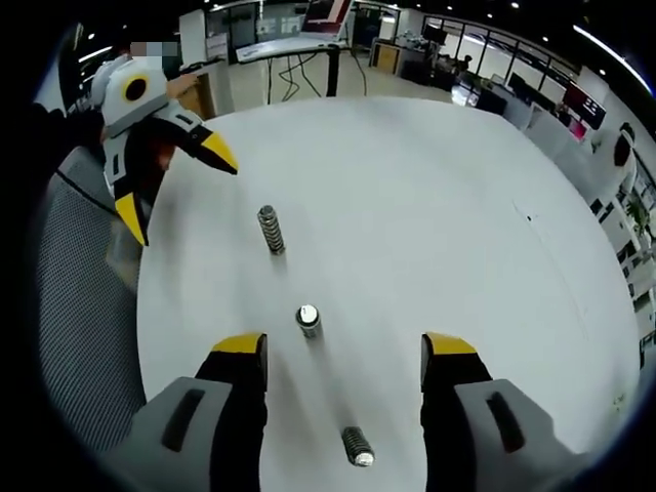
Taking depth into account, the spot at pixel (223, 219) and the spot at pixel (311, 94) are 257.9 centimetres apart.
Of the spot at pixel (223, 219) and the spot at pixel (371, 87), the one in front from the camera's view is the spot at pixel (223, 219).
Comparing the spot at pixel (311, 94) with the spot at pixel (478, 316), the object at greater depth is the spot at pixel (311, 94).
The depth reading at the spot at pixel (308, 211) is 24.8 centimetres.
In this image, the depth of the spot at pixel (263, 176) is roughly 28.2 centimetres.
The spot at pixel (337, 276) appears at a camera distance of 20.4 centimetres.
